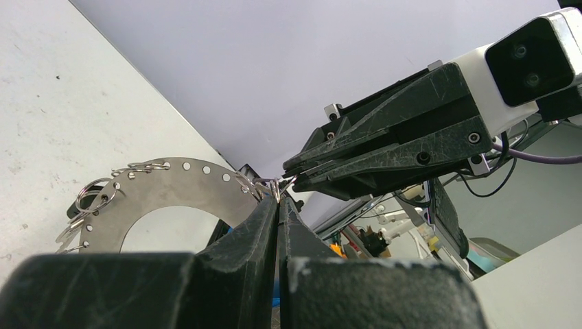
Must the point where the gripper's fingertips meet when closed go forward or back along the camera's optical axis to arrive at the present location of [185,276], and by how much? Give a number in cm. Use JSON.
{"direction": "back", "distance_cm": 11.5}

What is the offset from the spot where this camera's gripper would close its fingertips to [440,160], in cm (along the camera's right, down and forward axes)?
(9.5, -2.2, 2.7)

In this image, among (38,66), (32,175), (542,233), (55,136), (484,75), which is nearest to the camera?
(484,75)

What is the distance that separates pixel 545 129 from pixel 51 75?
946 millimetres

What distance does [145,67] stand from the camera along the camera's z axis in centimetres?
77.9

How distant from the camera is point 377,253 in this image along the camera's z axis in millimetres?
1510

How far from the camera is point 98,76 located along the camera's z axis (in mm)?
571

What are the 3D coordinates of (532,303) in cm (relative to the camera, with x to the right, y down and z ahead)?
(167.1, 93.0, 201.9)

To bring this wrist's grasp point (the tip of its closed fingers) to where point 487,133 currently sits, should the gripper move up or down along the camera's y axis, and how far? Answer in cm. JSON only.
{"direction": "up", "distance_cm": 3.7}

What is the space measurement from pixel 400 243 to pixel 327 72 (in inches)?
91.39

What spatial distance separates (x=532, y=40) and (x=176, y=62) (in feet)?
2.53

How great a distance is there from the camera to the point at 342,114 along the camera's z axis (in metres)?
0.23

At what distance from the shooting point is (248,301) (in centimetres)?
5.9

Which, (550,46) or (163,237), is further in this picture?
(163,237)

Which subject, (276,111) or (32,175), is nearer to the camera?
(32,175)

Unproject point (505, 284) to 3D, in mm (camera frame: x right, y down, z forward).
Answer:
(1621, 870, 2200)

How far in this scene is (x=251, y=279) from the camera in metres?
0.06

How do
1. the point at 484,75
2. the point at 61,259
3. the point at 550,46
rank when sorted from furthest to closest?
1. the point at 484,75
2. the point at 550,46
3. the point at 61,259

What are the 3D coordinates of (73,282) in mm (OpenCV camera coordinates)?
(-23, 12, 32)

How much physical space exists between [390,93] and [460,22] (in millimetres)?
695

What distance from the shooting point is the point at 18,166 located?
339 millimetres

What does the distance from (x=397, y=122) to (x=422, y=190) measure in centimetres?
75.6

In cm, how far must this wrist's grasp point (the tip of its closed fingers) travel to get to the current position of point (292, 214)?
3.6

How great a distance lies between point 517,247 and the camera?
7.618 feet

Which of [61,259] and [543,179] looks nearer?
[61,259]

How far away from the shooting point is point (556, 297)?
1956mm

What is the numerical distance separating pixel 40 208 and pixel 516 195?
10.743 ft
